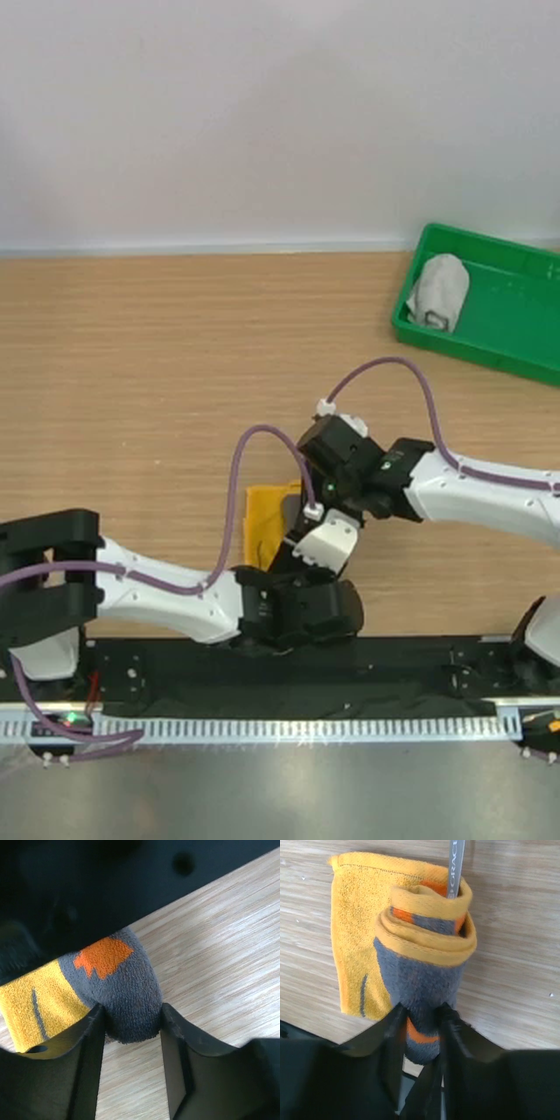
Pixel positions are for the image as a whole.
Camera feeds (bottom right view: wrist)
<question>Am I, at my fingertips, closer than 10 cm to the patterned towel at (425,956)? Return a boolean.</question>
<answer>true</answer>
